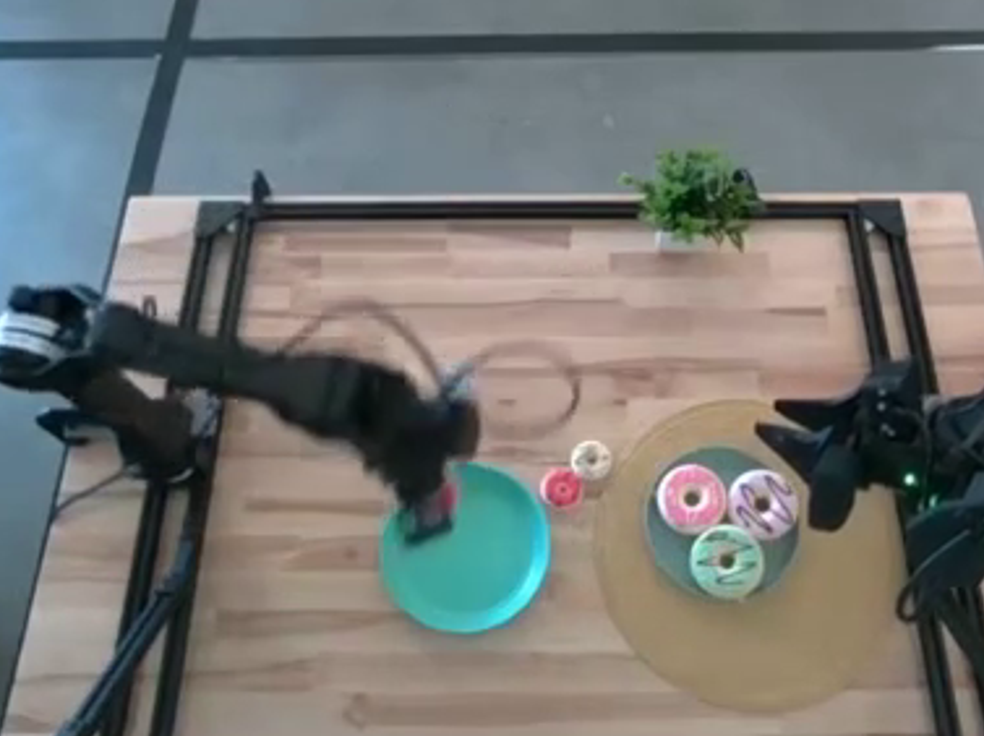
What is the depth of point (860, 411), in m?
0.747
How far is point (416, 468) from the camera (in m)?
0.857
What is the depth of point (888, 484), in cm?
69.3
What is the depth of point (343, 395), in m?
0.723
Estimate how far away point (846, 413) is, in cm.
75.2
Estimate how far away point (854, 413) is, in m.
0.752
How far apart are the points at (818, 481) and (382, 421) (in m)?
0.374
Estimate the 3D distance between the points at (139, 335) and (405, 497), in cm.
32.0
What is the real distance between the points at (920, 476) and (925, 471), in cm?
0.6
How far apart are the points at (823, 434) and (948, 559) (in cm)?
13.5
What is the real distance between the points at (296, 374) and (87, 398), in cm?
21.9
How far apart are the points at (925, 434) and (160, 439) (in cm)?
75.7
